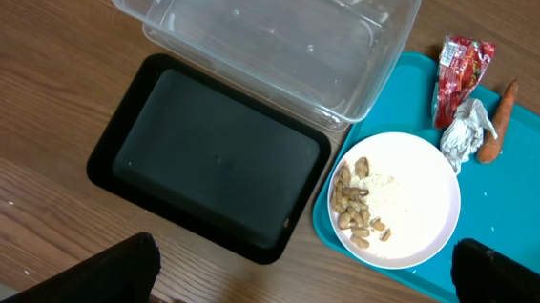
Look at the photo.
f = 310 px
forward distance from fingertips along the gripper's pointing direction to the red wrapper near (467, 54): 36.3 cm
the white plate near (405, 159) along-axis offset from the jaw tips: 31.4 cm
the black tray near (202, 154) separation from fingertips: 36.2 cm
the carrot near (488, 152) horizontal side vs hand: right
the carrot near (488, 152) depth along approach from the jaw tips: 31.4 cm
fingertip-to-white plate near (405, 159) lateral offset: right: 14.2 cm
